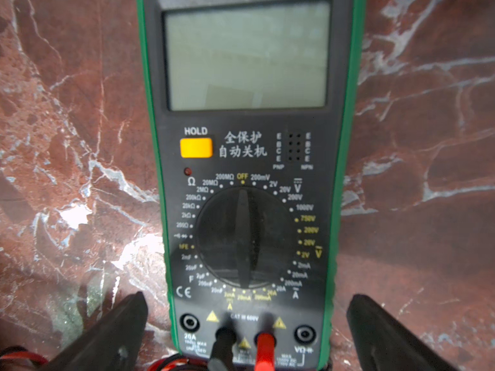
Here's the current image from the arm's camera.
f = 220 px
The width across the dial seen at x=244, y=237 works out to 0.043 m.
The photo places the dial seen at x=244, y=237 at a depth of 0.092 m.
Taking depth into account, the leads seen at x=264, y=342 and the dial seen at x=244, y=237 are 0.048 m apart.
